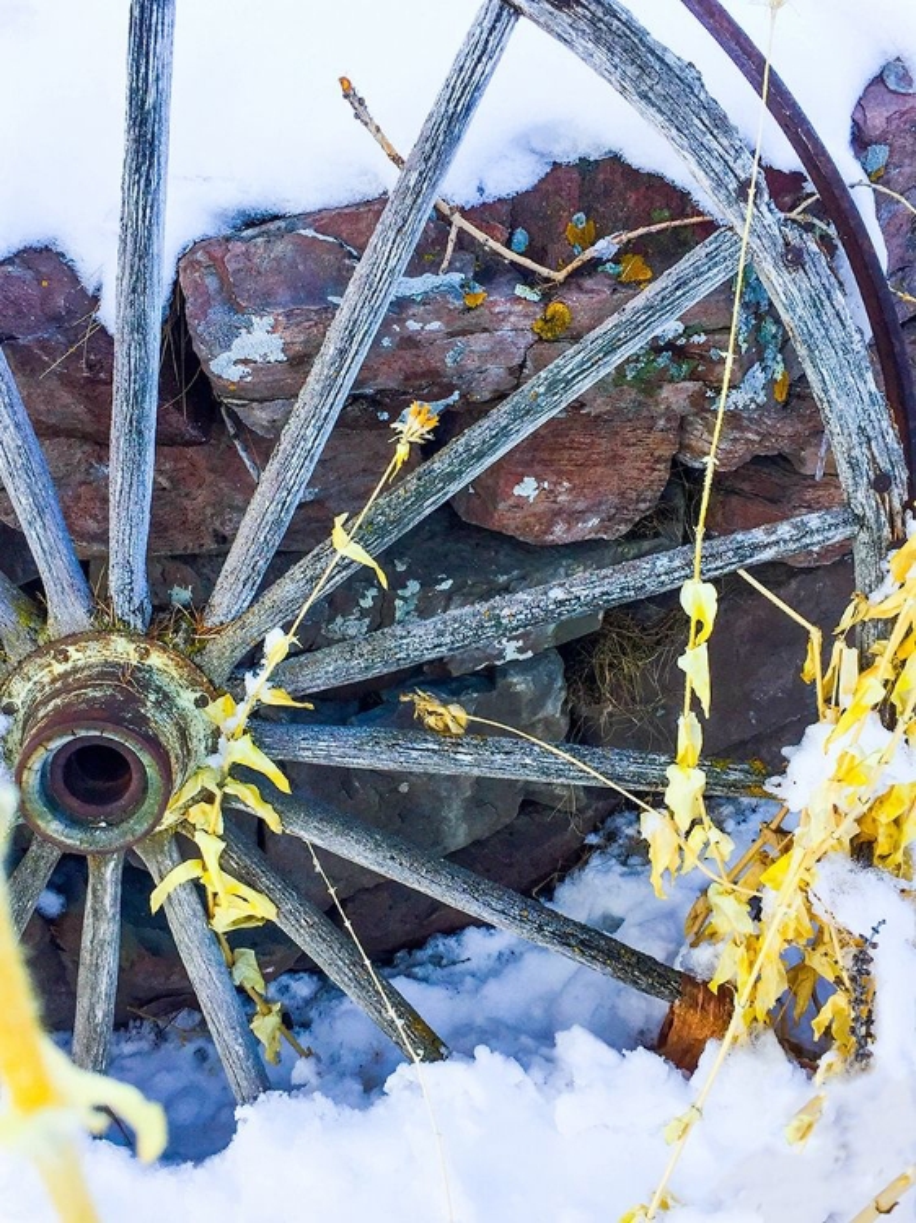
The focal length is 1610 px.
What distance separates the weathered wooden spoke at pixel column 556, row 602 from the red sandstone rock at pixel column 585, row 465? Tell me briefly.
Just about 0.20 meters.
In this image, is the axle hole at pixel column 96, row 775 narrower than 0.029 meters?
No
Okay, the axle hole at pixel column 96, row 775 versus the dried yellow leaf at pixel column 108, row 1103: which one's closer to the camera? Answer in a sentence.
That's the dried yellow leaf.
